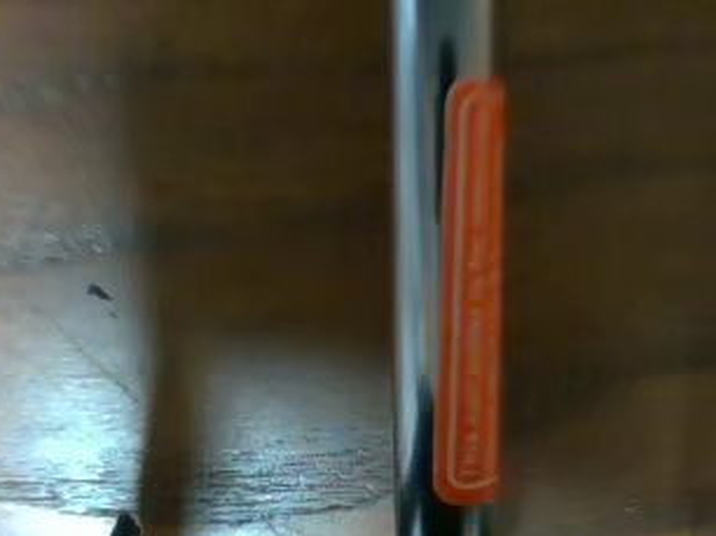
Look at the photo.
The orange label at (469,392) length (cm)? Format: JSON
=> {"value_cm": 3.5}
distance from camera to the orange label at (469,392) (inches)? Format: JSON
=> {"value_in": 2.5}
